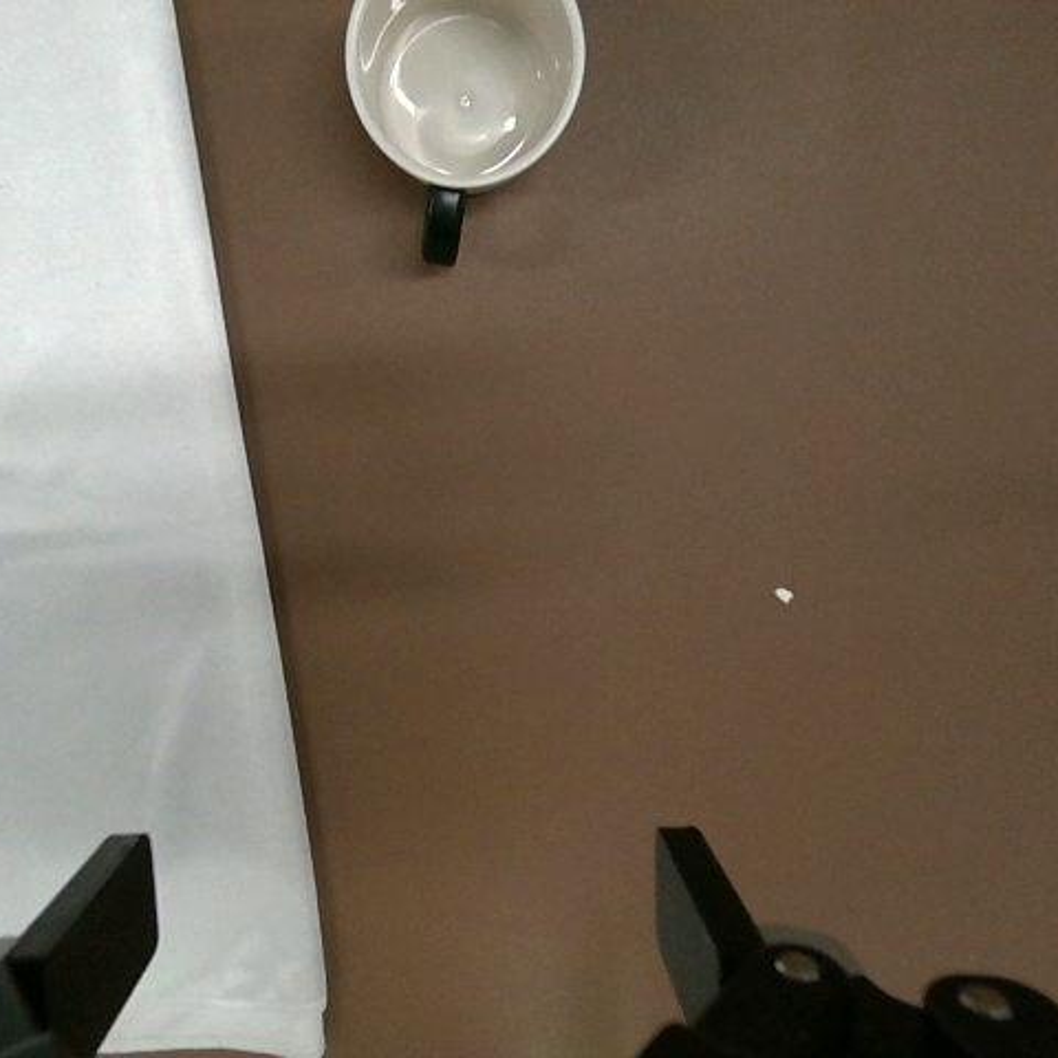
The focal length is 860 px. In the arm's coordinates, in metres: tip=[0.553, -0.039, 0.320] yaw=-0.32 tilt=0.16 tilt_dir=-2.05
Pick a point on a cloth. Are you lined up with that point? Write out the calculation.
Cloth: pixel (14, 638)
Going straight down, the gripper lands at: (452, 478)
Gap right in the picture ≈ -0.263 m
Gap up in the picture ≈ -0.094 m
Picture right, in the arm's axes = (cos(yaw), sin(yaw)) = (cos(-0.32), sin(-0.32)) = (0.949, -0.315)
Picture up, in the arm's axes = (-sin(yaw), cos(yaw)) = (0.315, 0.949)
Move = gap right × picture right + gap up × picture up = -0.263 × (0.949, -0.315) + (-0.094) × (0.315, 0.949) = (-0.279, -0.006) m
Target = tip + move = (0.553, -0.039) + (-0.279, -0.006) = (0.274, -0.045) m
Distance to move = √((-0.279)² + (-0.006)²) = 0.279 m
Lined up (within 0.02 m)? 0.279 ≥ 0.02, so no
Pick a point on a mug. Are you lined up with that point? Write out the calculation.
Mug: pixel (466, 87)
Going straight down, the gripper lands at: (452, 478)
Gap right in the picture ≈ 0.010 m
Gap up in the picture ≈ 0.198 m
Picture right, in the arm's axes = (cos(yaw), sin(yaw)) = (cos(-0.32), sin(-0.32)) = (0.949, -0.315)
Picture up, in the arm's axes = (-sin(yaw), cos(yaw)) = (0.315, 0.949)
Move = gap right × picture right + gap up × picture up = 0.010 × (0.949, -0.315) + 0.198 × (0.315, 0.949) = (0.072, 0.185) m
Target = tip + move = (0.553, -0.039) + (0.072, 0.185) = (0.625, 0.146) m
Distance to move = √(0.072² + 0.185²) = 0.199 m
Lined up (within 0.02 m)? 0.199 ≥ 0.02, so no
